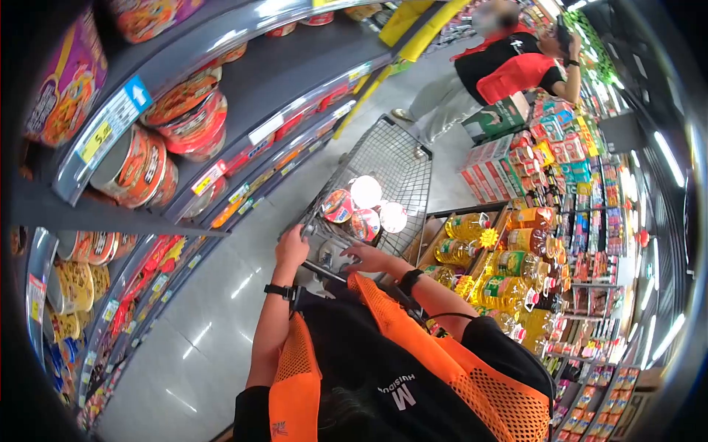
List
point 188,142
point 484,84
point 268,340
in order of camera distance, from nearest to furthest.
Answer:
point 188,142 → point 268,340 → point 484,84

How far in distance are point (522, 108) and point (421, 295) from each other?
88.49 inches

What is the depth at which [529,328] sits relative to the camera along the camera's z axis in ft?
3.33

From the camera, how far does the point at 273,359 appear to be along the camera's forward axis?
37.5cm

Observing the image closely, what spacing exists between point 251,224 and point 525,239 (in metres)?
1.49

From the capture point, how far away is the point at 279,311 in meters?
0.46

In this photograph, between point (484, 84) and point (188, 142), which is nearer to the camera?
point (188, 142)

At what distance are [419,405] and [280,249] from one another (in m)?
0.47

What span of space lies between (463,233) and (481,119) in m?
1.46

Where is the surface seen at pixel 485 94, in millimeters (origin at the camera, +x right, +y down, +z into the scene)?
(771, -757, 1051)

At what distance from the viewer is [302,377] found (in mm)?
272

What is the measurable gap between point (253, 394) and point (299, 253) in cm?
35.4

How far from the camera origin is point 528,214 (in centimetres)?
96.0

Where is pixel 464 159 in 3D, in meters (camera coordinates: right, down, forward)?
(1.079, -0.614, 2.045)

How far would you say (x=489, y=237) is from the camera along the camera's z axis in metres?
1.05

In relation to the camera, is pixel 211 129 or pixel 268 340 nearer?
pixel 211 129

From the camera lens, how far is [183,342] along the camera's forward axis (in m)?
0.93

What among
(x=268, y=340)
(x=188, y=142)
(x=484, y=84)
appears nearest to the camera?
(x=188, y=142)

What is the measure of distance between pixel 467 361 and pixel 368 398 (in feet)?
0.45

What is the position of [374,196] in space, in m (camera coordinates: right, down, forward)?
(0.077, -0.108, 1.028)

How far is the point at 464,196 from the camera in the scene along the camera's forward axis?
6.403 feet

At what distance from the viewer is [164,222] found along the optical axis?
0.36 meters
